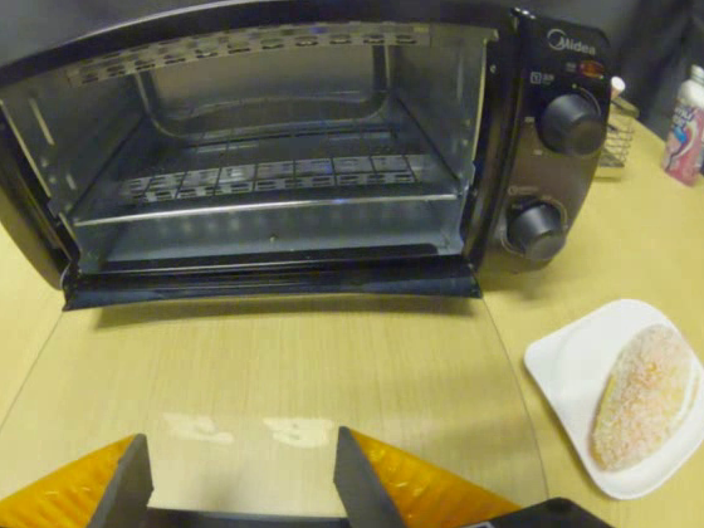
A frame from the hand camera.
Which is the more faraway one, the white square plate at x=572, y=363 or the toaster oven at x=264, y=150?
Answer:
It's the toaster oven.
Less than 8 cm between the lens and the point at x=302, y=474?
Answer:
No
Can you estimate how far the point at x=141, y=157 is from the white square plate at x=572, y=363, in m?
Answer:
Around 0.375 m, point to point.
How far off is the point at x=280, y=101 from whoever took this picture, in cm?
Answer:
Its depth is about 39.1 cm.
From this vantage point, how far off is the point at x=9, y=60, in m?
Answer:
Estimated at 0.117 m.
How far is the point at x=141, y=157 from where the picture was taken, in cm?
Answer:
31.6 cm or so.
